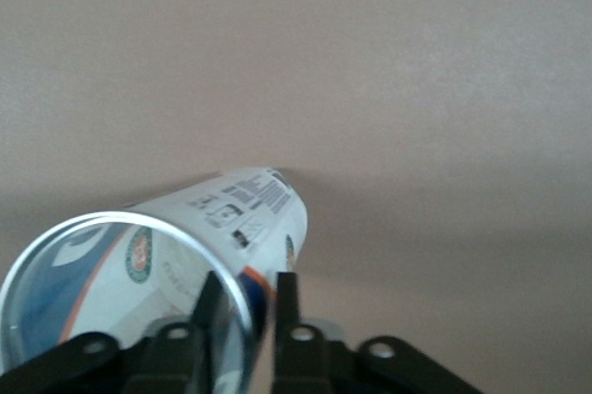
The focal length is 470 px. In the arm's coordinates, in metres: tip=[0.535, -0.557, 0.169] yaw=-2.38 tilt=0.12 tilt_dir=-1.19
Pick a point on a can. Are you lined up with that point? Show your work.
Can: at (112, 271)
Spot straight below the gripper: (251, 317)
Offset right in the image ~ -0.056 m
Offset up in the image ~ 0.012 m
Image right, in the arm's axes = (cos(yaw), sin(yaw)) = (cos(-2.38), sin(-2.38)) = (-0.724, -0.690)
Image up, in the arm's axes = (-sin(yaw), cos(yaw)) = (0.690, -0.724)
Move = offset right * image right + offset up * image up = -0.056 * (-0.724, -0.690) + 0.012 * (0.690, -0.724) = (0.049, 0.030) m
Target = tip + move = (0.535, -0.557) + (0.049, 0.030) = (0.584, -0.527) m
Length of the move = sqrt(0.049**2 + 0.030**2) = 0.057 m
Lined up (within 0.02 m)? 0.057 >= 0.02, so no
